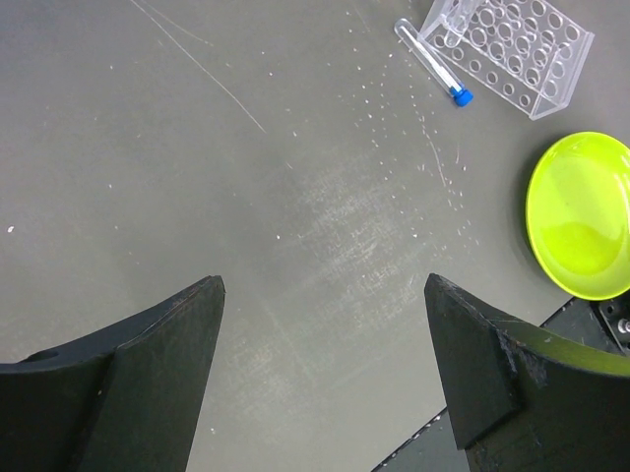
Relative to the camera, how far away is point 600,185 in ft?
1.18

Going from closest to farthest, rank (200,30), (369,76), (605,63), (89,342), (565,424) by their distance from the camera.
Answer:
(565,424), (89,342), (200,30), (369,76), (605,63)

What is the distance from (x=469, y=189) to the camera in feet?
1.07

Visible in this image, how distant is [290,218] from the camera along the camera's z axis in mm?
286

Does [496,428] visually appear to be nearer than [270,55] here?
Yes

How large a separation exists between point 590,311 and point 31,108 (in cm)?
47.5

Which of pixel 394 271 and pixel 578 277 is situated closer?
pixel 394 271

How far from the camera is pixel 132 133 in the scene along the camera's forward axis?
25.9 centimetres

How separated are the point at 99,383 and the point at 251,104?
0.25 m

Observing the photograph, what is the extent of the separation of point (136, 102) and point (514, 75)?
28.9cm

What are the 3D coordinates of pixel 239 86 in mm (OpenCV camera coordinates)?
(-59, -110, 280)

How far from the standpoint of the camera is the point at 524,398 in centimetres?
7.5

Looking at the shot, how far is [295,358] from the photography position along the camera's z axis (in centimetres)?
28.3

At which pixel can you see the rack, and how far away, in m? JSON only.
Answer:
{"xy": [512, 50], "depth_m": 0.315}

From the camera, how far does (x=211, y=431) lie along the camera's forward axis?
10.45 inches

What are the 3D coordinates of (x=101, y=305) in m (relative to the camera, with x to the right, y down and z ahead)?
(-0.143, 0.045, 0.250)

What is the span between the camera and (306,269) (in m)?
0.29

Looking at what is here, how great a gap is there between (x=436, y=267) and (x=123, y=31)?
0.29 meters
